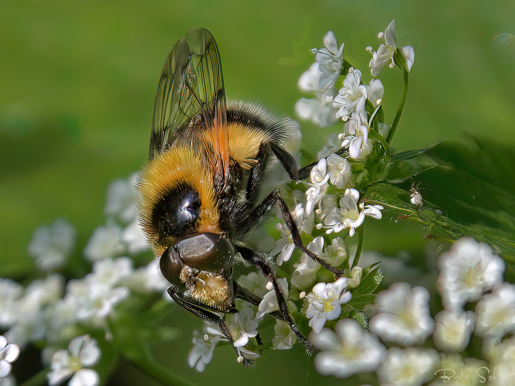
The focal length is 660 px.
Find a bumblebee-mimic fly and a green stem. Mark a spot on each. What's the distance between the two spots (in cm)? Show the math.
Bumblebee-mimic fly: pixel (210, 184), depth ≈ 3.9 cm
Green stem: pixel (400, 106), depth ≈ 3.6 cm
Gap in the image plane ≈ 1.1 cm
Depth gap = 3.9 - 3.6 = 0.3 cm
Straight-line distance = √(gap in the image plane² + depth gap²) = √(1.1² + 0.3²) = 1.1 cm
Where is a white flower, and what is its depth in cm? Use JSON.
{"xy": [347, 350], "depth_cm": 3.3}
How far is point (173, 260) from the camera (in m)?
0.037
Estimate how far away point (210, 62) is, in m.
0.044
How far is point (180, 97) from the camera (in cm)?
4.7
